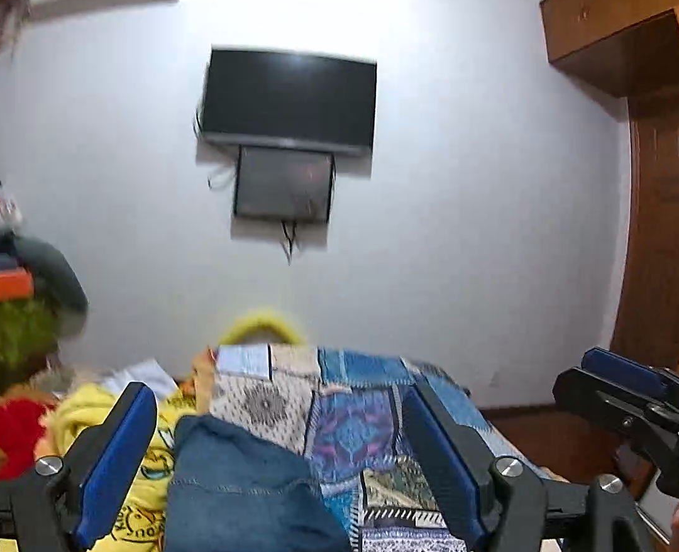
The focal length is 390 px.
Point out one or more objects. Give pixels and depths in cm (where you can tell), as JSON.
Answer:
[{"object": "wooden wardrobe", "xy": [655, 197]}, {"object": "red plush", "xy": [14, 436], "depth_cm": 42.7}, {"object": "wall TV", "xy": [287, 99], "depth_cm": 149.5}]

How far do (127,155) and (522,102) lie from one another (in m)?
1.989

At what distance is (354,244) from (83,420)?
1371mm

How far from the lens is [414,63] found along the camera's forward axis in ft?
5.361

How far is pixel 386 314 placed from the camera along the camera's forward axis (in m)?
1.793

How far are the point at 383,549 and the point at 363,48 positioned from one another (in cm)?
183.1

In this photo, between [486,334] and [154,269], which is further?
[486,334]

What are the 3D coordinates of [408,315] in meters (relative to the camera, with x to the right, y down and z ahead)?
(0.330, 0.184, 1.815)

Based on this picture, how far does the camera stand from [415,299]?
180.9 cm

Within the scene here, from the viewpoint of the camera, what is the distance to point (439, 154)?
5.641 ft

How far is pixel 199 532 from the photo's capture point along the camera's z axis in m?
0.358

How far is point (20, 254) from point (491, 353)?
2264mm

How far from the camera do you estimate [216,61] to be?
1.412m

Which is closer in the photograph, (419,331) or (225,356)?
(225,356)

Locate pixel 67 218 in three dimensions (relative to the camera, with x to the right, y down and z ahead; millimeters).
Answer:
(-1228, -279, 1433)

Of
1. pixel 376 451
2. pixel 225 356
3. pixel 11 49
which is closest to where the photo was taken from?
pixel 376 451

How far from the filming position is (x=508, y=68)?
1.726 m

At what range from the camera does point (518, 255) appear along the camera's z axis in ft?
6.176
